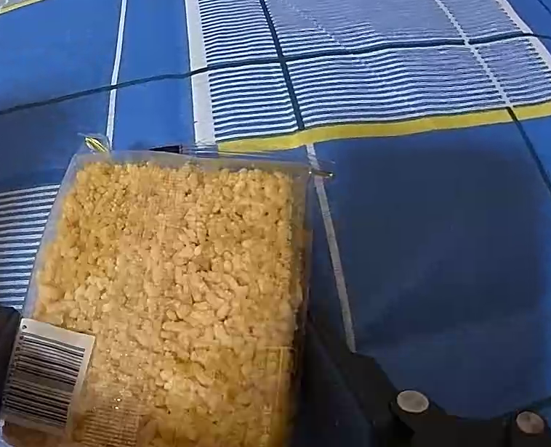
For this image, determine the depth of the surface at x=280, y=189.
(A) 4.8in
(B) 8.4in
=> A
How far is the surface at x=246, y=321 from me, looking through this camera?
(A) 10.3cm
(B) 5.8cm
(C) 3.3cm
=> A
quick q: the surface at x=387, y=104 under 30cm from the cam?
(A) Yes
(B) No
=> A
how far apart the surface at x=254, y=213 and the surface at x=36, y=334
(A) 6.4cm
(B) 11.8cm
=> A
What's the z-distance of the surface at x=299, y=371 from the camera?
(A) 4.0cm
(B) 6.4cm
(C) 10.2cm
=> C
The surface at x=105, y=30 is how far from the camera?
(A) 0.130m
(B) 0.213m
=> B
